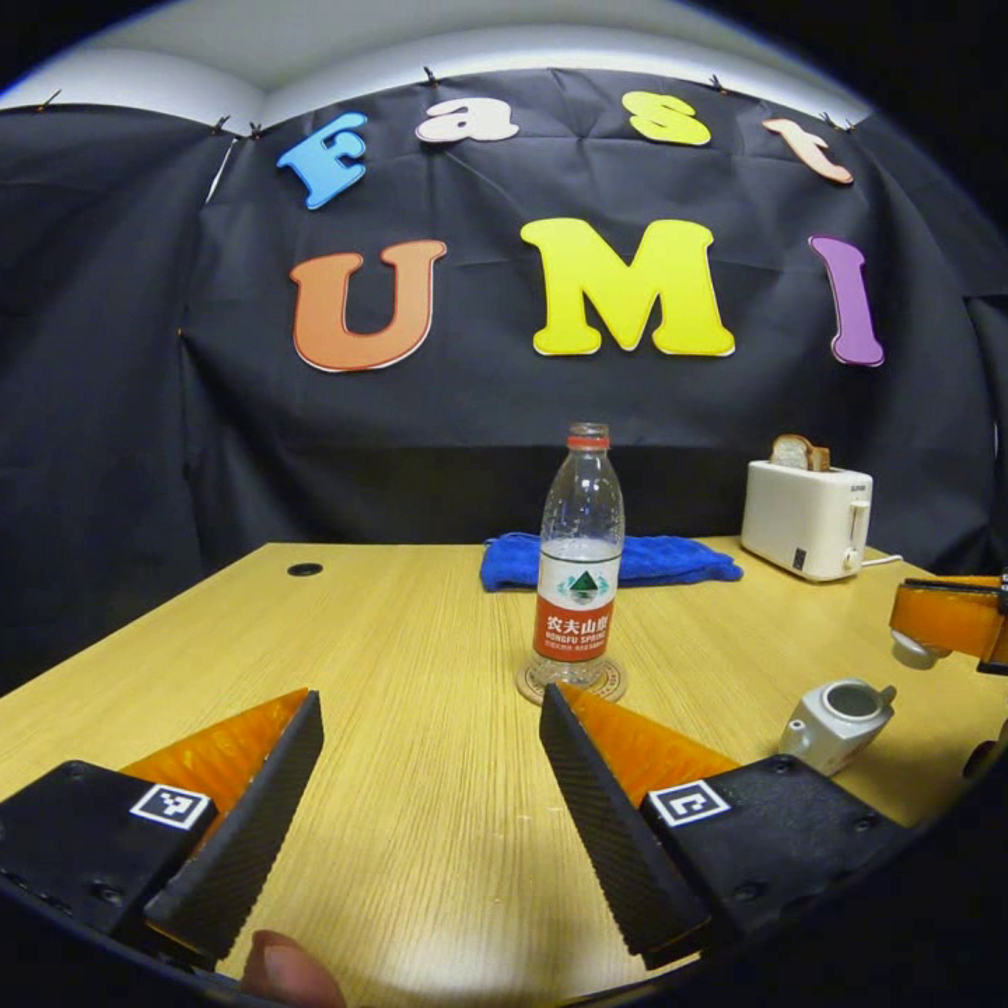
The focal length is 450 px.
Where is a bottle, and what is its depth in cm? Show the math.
Position in the image: (583, 513)
Edges: (540, 552), (619, 557)
Size in pixels = √((619 − 540)² + (557 − 552)²) = 79 px
Actual size ≈ 5.2 cm
Depth = focal length × actual size / size in pixels = 450 × 5.2 / 79 = 29.6 cm
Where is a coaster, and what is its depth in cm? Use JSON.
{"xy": [606, 683], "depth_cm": 29.9}
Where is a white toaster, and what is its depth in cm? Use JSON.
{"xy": [807, 513], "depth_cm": 41.8}
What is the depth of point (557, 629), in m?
0.292
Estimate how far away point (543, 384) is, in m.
0.638
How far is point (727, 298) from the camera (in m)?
0.551
